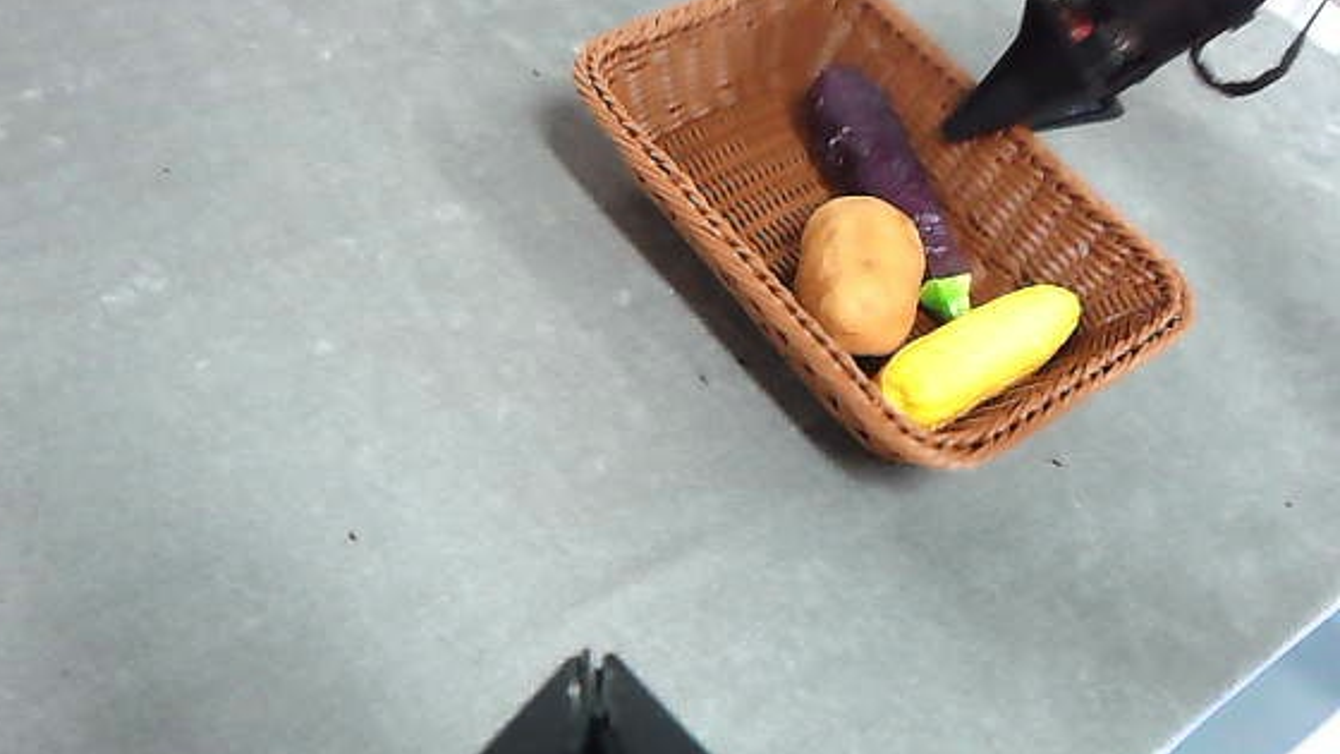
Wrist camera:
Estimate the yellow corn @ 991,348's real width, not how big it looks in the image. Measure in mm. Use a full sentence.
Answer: In reality, the yellow corn @ 991,348 is 38 mm wide.
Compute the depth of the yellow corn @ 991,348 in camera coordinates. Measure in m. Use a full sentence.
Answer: The estimated depth of the yellow corn @ 991,348 from the camera is 0.501 m.
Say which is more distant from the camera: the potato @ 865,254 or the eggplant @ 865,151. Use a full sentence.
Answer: Between the potato @ 865,254 and the eggplant @ 865,151, the greater distance from the camera belongs to the eggplant.
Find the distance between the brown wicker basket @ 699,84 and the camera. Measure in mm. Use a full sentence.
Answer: The brown wicker basket @ 699,84 has a depth from the camera of 601 mm.
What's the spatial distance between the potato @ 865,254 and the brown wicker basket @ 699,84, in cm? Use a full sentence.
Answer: The segment joining the potato @ 865,254 and the brown wicker basket @ 699,84 has a length of 16.3 cm.
